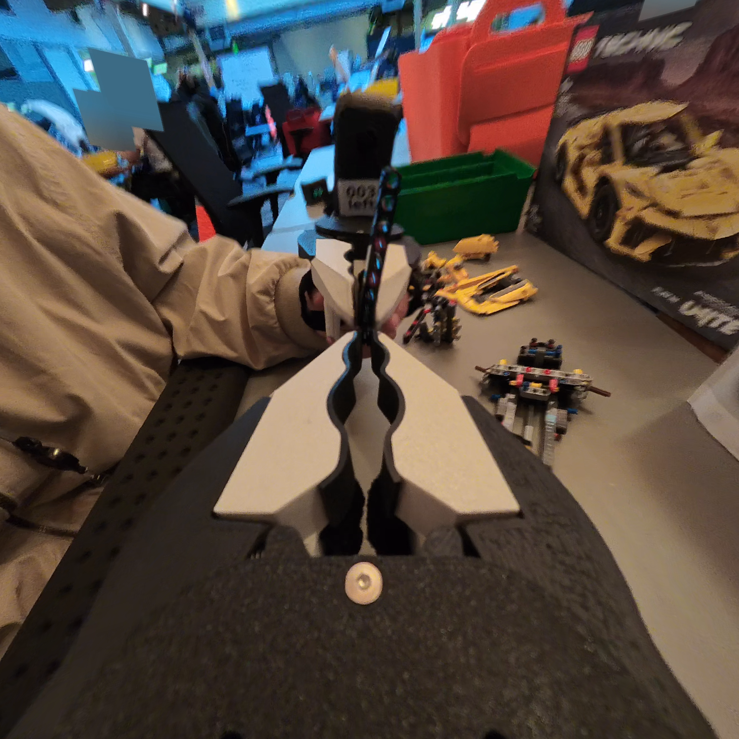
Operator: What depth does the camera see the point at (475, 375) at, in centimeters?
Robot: Around 34.3 centimeters.
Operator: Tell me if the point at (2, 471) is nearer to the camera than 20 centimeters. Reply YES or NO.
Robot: NO.
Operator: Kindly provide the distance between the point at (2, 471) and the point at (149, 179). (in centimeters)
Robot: Around 328.6 centimeters.
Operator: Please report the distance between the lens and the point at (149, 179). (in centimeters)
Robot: Around 260.9 centimeters.
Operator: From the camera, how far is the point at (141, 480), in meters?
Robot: Around 0.280 meters.
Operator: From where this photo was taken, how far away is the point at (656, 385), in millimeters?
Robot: Around 298 millimeters.
